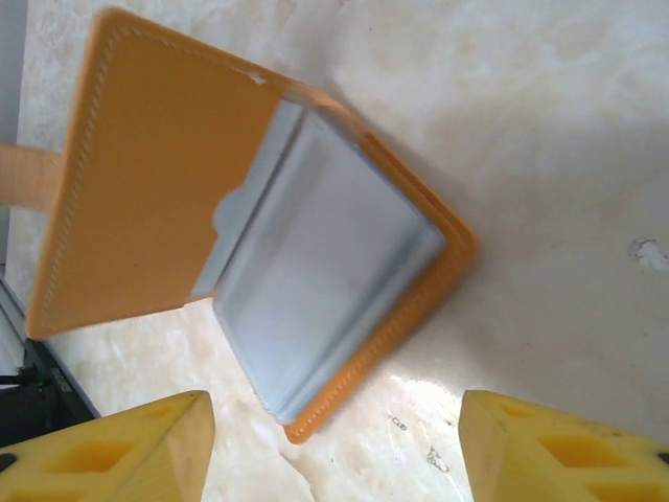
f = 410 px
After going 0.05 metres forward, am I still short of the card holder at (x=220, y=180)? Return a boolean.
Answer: True
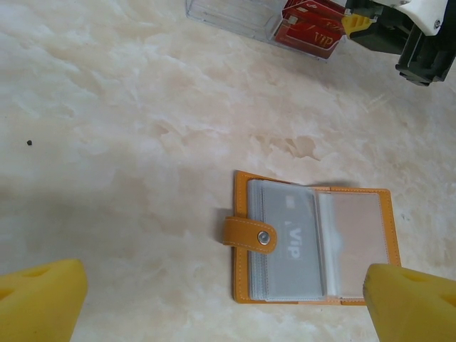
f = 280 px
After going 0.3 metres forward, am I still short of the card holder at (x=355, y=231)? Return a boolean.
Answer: False
